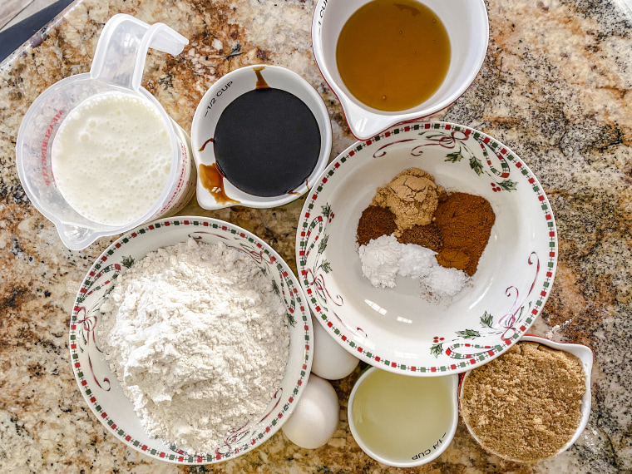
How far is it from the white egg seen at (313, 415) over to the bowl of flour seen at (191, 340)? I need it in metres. 0.109 meters.
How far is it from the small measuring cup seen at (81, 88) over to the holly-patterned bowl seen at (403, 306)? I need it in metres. 0.282 meters.
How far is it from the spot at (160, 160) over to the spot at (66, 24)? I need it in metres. 0.145 meters.
